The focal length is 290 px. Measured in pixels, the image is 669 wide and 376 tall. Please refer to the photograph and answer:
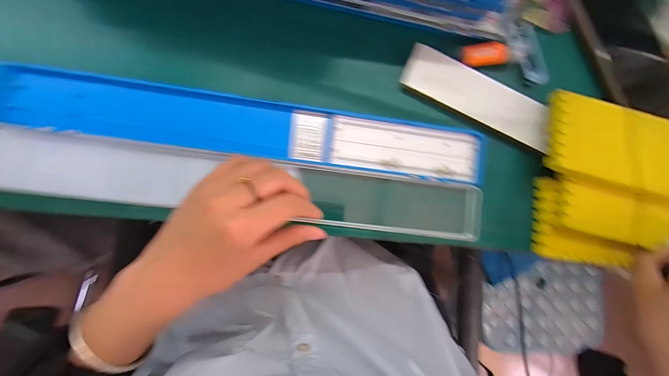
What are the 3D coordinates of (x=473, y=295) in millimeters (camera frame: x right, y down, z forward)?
(207, 159, 436)

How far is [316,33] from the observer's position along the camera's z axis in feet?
1.33

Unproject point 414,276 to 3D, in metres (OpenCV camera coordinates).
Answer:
(0.088, 0.098, 0.324)

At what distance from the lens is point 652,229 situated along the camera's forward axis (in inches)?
11.09

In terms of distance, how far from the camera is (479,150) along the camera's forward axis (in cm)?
29.8

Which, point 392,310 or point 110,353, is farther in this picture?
point 392,310

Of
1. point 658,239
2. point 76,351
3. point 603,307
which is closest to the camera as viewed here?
point 76,351

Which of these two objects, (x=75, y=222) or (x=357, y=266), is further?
(x=75, y=222)

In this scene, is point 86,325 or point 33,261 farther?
point 33,261

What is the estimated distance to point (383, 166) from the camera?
28.7 cm

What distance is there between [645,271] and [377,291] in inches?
9.49

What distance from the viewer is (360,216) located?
32.5 cm

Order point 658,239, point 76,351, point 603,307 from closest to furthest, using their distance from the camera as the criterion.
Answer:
point 76,351 < point 658,239 < point 603,307

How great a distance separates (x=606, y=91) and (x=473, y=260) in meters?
0.25

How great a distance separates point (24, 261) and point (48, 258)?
1.24 inches

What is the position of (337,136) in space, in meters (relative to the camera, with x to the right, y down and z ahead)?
(0.003, -0.050, 0.288)

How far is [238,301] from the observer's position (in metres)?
0.34

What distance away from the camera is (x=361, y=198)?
32.0 cm

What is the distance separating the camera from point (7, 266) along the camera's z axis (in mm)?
530

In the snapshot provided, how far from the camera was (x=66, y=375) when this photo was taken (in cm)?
21.3

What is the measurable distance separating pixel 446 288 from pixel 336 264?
0.690 feet

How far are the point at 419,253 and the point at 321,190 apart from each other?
0.22m

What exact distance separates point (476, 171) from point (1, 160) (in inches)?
16.87
